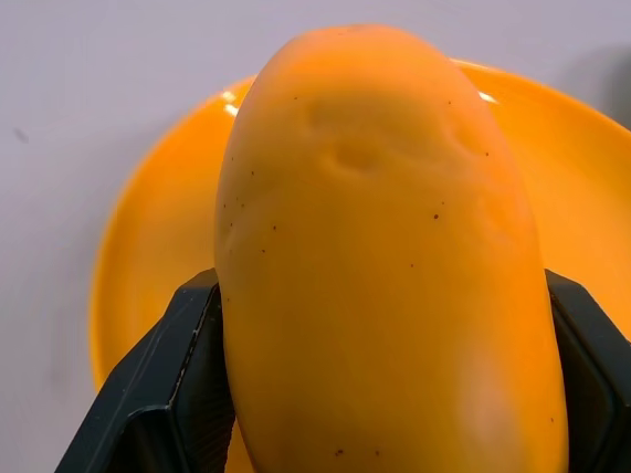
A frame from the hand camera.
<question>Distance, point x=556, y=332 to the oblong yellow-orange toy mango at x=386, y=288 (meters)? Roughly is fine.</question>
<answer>0.03 m</answer>
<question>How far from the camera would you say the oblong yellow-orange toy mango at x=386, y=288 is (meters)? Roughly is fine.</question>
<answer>0.06 m</answer>
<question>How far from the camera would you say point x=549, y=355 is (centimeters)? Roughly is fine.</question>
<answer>7 cm</answer>
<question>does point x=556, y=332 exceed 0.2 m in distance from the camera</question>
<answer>no</answer>
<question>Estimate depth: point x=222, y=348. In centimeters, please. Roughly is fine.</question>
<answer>7 cm</answer>
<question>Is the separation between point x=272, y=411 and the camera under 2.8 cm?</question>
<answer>no</answer>
